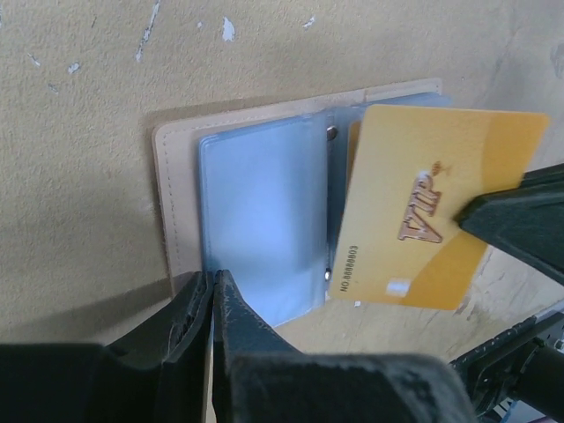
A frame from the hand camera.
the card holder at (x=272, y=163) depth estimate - 5.8in
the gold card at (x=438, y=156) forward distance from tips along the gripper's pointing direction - 0.6in
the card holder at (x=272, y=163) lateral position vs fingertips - right by 0.9in
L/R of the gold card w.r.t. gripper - right
